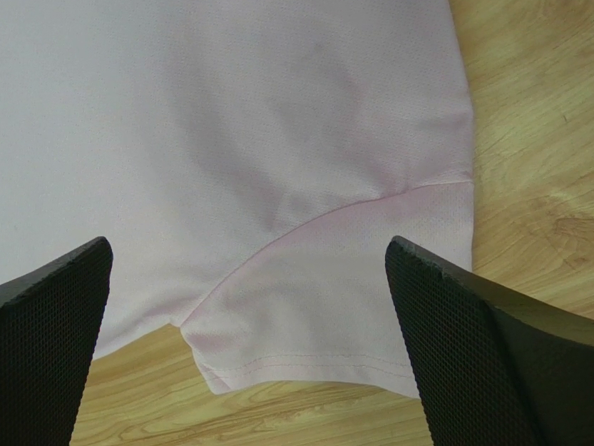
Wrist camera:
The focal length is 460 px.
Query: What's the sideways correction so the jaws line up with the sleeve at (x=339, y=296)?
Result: right by 5 cm
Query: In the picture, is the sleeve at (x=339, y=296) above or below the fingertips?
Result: below
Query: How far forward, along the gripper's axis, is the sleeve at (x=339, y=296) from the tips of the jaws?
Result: 3 cm
